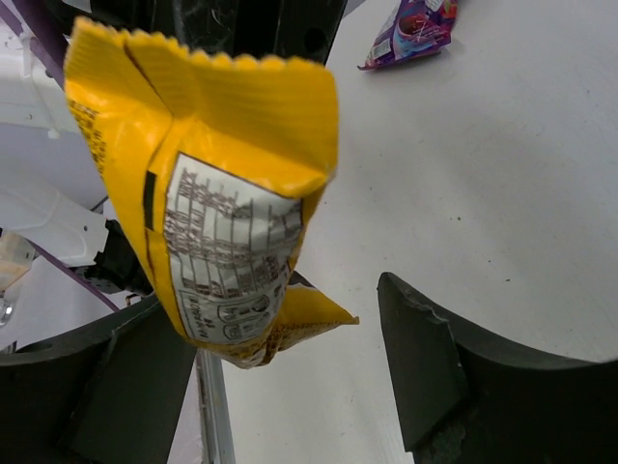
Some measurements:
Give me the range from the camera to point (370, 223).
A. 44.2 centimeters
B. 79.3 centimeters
A

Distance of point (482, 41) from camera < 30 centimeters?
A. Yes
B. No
B

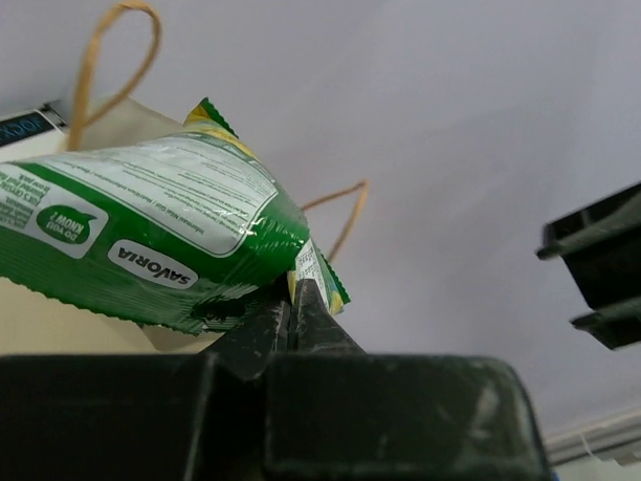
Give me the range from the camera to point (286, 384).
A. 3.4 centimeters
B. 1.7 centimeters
A

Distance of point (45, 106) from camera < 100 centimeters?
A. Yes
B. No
A

